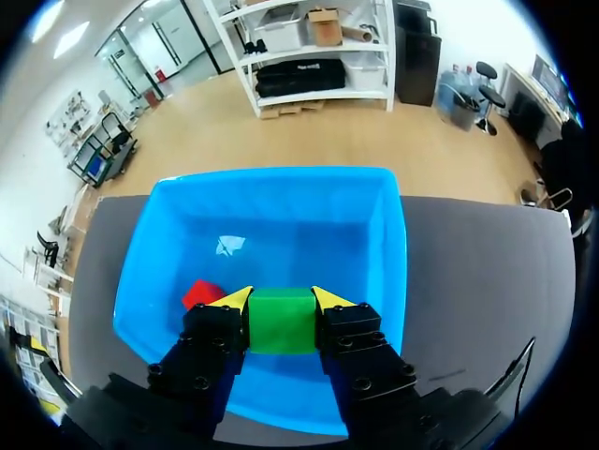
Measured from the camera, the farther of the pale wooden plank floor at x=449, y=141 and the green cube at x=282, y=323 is the pale wooden plank floor.
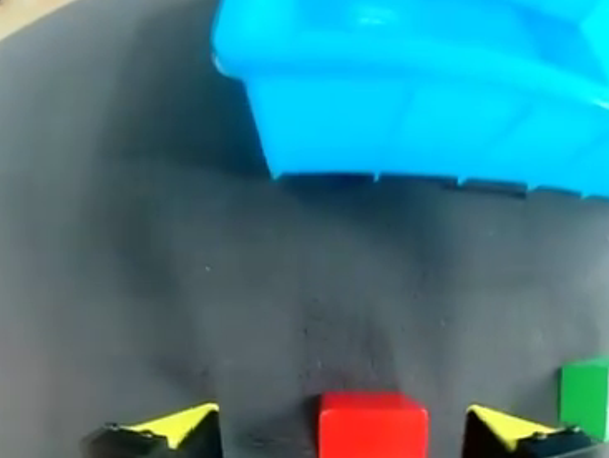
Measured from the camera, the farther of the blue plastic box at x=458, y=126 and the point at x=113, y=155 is the point at x=113, y=155.
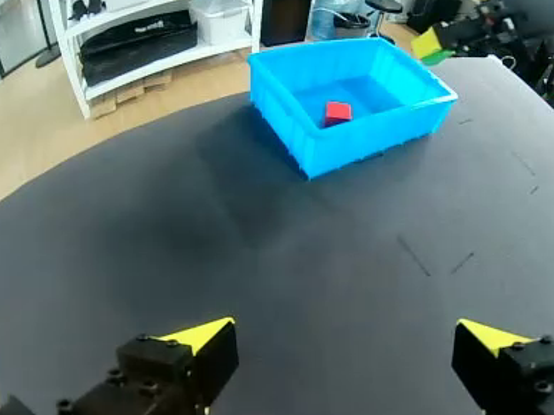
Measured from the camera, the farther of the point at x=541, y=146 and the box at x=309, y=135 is the point at x=541, y=146.
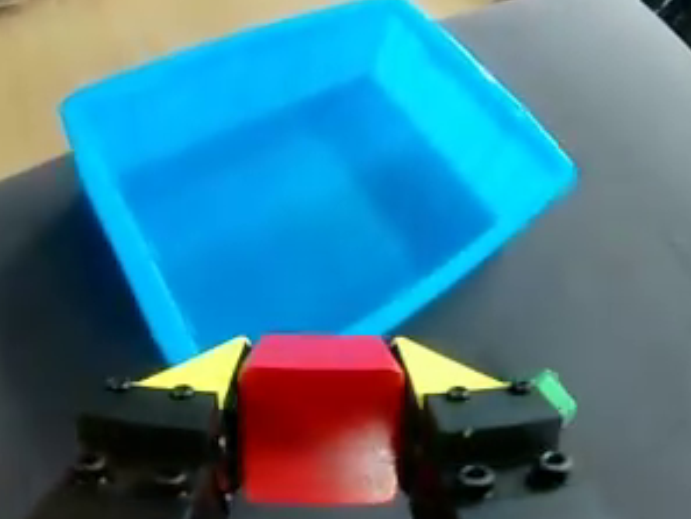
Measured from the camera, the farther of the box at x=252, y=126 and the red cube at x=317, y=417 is the box.
